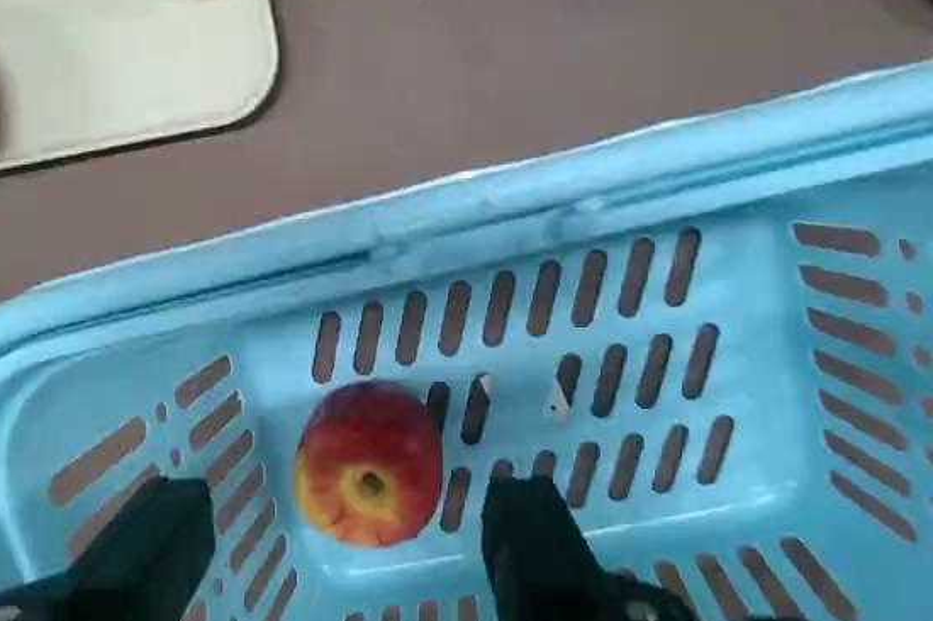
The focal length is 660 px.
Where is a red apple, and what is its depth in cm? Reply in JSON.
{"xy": [367, 462], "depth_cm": 27.2}
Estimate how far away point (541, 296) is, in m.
0.312
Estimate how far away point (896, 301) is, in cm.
22.7
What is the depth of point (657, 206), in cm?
13.2
